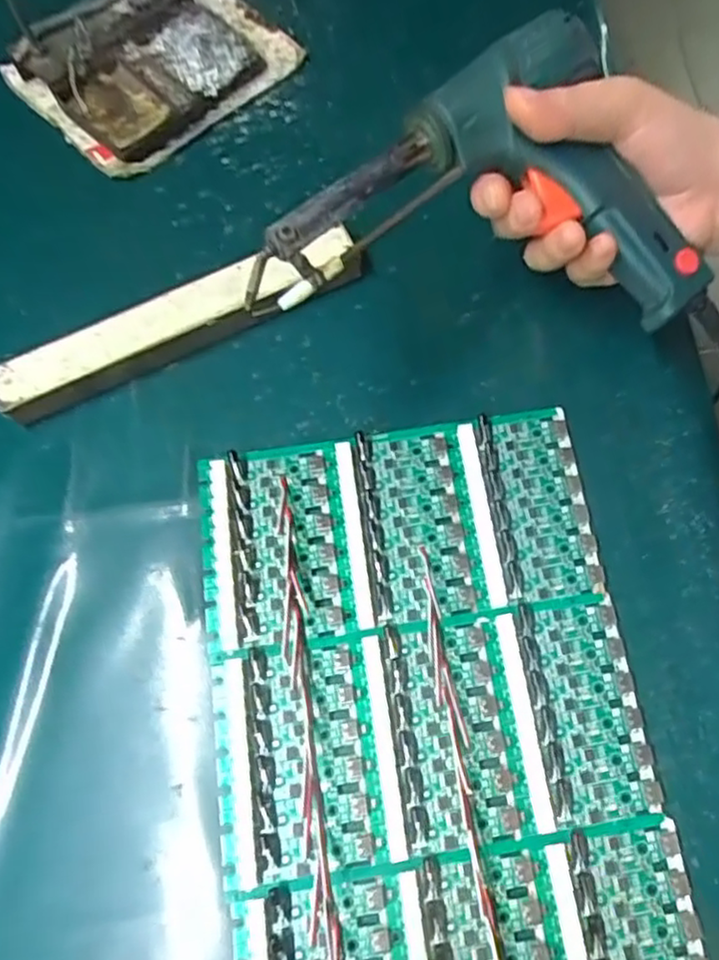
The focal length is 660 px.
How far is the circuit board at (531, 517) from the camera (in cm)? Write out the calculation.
Opposite edges: (517, 415), (558, 599)
True size ≈ 9.4 cm
Apparent size = √((558 - 517)² + (599 - 415)²) = 189 px
Distance from the camera = focal length × true size / apparent size = 660 × 9.4 / 189 = 32.8 cm
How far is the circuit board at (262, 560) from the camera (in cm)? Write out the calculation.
Opposite edges: (277, 451), (277, 644)
True size ≈ 9.4 cm
Apparent size = 644 - 451 = 193 px
Distance from the camera = focal length × true size / apparent size = 660 × 9.4 / 193 = 32.1 cm
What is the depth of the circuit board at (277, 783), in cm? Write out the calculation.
Opposite edges: (270, 651), (270, 886)
True size ≈ 10.4 cm
Apparent size = 886 - 651 = 235 px
Distance from the camera = focal length × true size / apparent size = 660 × 10.4 / 235 = 29.2 cm
